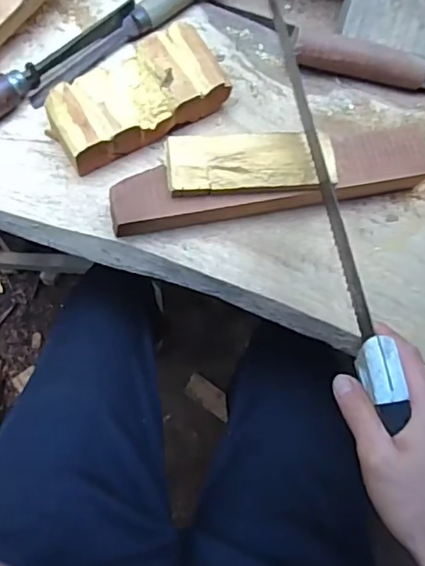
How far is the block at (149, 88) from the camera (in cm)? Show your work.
Opposite edges: (51, 136), (213, 54)
Real size ≈ 15.6 cm
Size in pixels = √((213 − 51)² + (136 − 54)²) = 182 px
Focal length ≈ 560 px
Distance = focal length × real size ÷ size in pixels = 560 × 15.6 ÷ 182 = 48.0 cm
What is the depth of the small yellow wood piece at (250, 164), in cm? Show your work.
Opposite edges: (165, 166), (334, 158)
Real size ≈ 13.4 cm
Size in pixels = √((334 − 165)² + (166 − 158)²) = 169 px
Distance = focal length × real size ÷ size in pixels = 560 × 13.4 ÷ 169 = 44.4 cm
